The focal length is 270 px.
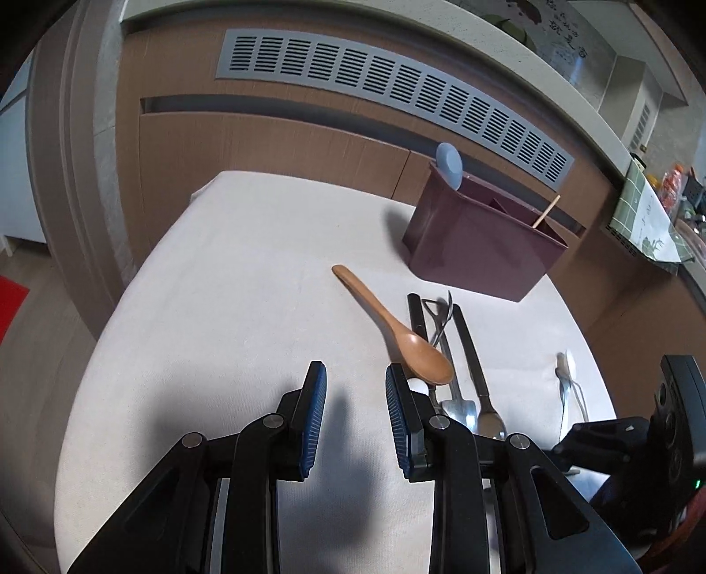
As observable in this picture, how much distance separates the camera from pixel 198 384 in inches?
5.70

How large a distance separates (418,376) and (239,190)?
0.302m

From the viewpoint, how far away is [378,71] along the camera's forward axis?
10.26 inches

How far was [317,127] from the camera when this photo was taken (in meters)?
0.320

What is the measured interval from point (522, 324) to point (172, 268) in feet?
1.252

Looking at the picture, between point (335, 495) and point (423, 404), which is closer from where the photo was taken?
point (423, 404)

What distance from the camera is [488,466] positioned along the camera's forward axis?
63mm

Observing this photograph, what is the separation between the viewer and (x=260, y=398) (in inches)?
6.03

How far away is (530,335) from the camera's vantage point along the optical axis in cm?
27.8

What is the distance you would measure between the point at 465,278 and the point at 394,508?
0.238 meters

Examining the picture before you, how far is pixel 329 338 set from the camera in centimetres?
20.0

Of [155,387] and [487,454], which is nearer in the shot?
[487,454]

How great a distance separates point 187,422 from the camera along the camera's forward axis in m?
0.126

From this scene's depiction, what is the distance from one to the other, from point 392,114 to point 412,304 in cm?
26.3

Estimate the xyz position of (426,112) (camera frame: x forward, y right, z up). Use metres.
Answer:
(0.301, 0.100, 0.255)

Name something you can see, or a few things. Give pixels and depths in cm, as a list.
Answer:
- chopstick (546, 212): 29.3 cm
- wooden spoon (397, 331): 20.5 cm
- pale blue spoon (449, 162): 25.2 cm
- grey vent grille (397, 93): 28.3 cm
- maroon utensil holder (481, 247): 25.2 cm
- table (243, 287): 20.9 cm

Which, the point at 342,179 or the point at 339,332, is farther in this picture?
the point at 342,179

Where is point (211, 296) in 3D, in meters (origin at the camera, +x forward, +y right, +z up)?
(0.193, -0.112, 0.001)
